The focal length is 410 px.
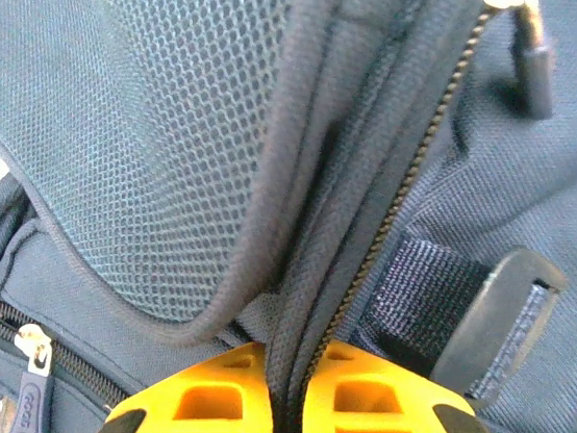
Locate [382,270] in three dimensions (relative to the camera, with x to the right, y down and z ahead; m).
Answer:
(0.024, 0.013, 0.103)

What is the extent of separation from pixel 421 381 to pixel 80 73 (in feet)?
0.32

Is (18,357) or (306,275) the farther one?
(18,357)

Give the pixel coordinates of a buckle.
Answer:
(494, 316)

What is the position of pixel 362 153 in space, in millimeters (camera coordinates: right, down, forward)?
(11, -10, 63)

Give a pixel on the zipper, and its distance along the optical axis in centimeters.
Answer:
[436,119], 6.1 centimeters

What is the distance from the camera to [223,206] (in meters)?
0.07

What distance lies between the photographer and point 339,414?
0.06 meters

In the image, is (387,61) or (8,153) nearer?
(387,61)

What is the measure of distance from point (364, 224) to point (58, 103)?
79 mm

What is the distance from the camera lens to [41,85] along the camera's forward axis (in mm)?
101

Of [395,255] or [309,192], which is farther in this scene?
[395,255]

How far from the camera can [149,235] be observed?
3.03 inches

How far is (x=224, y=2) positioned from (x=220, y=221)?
0.115ft

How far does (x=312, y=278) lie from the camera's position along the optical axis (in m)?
0.07

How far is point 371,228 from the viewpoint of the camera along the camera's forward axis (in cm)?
6.7

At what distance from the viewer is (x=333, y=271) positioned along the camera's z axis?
0.07 metres

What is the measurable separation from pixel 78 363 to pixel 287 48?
0.12 metres

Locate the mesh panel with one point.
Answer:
(172,118)

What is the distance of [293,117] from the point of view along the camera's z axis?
0.200 ft
